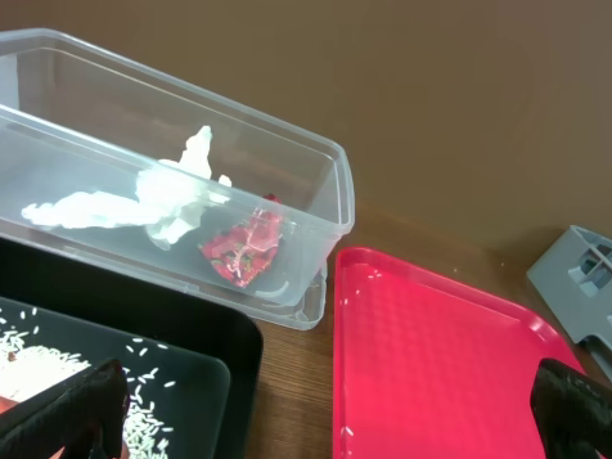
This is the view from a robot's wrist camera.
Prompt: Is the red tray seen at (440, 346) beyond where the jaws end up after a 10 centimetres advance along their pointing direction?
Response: yes

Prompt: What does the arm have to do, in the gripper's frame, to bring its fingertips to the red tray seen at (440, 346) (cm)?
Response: 10.6 centimetres right; 21.1 centimetres down; 25.1 centimetres forward.

